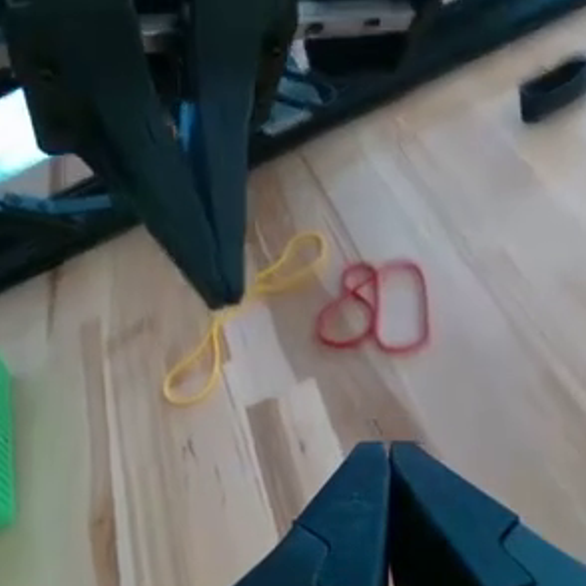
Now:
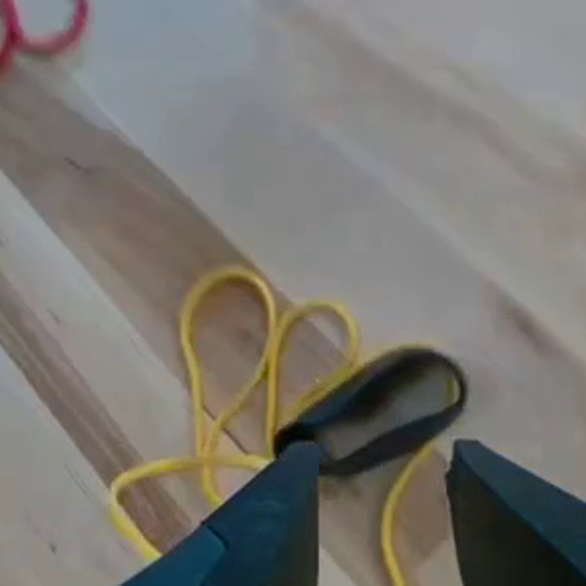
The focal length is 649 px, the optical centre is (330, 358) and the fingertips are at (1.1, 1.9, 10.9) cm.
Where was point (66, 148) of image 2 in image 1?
[375, 412]
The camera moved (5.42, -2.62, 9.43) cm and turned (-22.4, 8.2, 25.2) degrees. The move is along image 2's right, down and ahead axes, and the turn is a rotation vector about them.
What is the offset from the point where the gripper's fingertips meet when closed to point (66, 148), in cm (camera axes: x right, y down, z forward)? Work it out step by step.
Match in image 1: (375, 412)
Lens distortion: small
Without the rotation = (375, 412) rotated by (22.4, -8.2, -25.2) degrees = (246, 155)
Shift in x = 246 - 66 = 180 px
Pixels from centre = 246 - 330 = -84 px
Depth = (focal length × move right - pixels from centre × move ahead) / shift = (649 × 5.42 - (-84) × 9.43) / 180 = (3517.58 - (-792.12)) / 180 = 4309.7 / 180 = 23.9 cm
Right of the camera = (x - centre x) × depth / focal length = (66 - 330) × 23.9 / 649 = -9.7 cm
Down from the camera = (y - centre y) × depth / focal length = (148 - 358) × 23.9 / 649 = -7.7 cm
Offset = (right, down, depth) - fingertips = (-9.7, -7.7, 23.9) - (1.1, 1.9, 10.9) = (-10.8, -9.6, 13.0) cm
Would the fingertips close on that exact spot? no
